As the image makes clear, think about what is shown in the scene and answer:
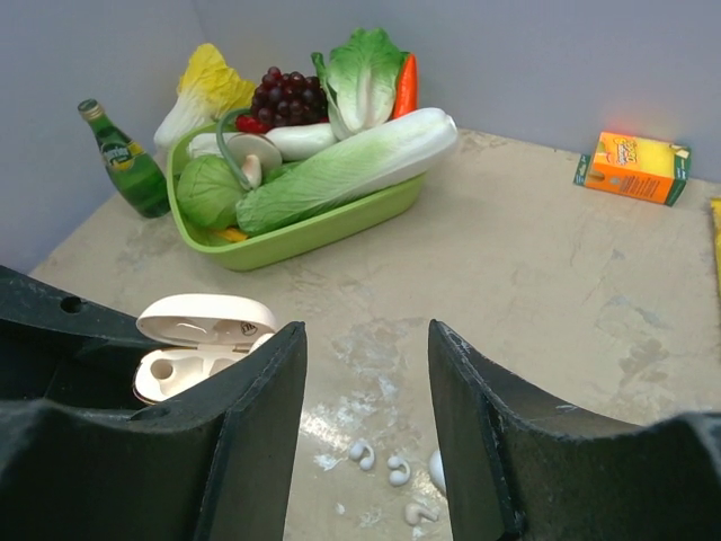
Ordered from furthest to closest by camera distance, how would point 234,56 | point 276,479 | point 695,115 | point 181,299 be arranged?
point 234,56 → point 695,115 → point 181,299 → point 276,479

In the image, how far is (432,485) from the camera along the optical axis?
0.436 meters

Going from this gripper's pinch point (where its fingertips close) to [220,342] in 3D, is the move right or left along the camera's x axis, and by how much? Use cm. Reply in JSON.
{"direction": "left", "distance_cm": 5.6}

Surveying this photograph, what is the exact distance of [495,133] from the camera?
2.362ft

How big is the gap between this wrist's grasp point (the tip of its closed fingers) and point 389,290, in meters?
0.423

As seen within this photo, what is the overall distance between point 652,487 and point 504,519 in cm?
3.8

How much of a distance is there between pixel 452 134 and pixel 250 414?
1.635ft

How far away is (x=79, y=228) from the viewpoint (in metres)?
0.708

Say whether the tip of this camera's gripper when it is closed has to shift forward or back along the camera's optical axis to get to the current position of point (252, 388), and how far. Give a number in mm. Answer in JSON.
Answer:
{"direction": "back", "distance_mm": 63}

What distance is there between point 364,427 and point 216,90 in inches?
23.82

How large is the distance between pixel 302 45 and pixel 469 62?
0.982 ft

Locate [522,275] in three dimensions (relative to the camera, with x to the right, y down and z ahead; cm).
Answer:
(19.4, -0.2, 56.1)

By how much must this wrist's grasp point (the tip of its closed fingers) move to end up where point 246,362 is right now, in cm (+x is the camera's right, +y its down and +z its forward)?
(-2.7, 0.2, -4.6)

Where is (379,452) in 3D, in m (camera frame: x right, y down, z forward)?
(0.010, 0.182, 0.459)

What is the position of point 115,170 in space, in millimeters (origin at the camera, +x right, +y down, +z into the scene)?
(-359, -150, 620)

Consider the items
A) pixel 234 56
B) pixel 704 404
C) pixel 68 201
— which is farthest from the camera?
pixel 234 56

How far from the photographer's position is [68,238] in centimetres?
70.0

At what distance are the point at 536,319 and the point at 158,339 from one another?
45.3 centimetres

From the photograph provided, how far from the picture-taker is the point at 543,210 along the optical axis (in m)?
0.618

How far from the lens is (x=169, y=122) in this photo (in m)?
0.723

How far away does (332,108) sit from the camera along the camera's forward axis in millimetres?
627

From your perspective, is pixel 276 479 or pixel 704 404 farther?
pixel 704 404

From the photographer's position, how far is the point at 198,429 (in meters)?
0.057

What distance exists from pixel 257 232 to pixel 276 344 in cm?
48.2

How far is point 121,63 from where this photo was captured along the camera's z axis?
71.9 centimetres

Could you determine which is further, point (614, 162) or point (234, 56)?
point (234, 56)

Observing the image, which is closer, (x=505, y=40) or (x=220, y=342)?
(x=220, y=342)
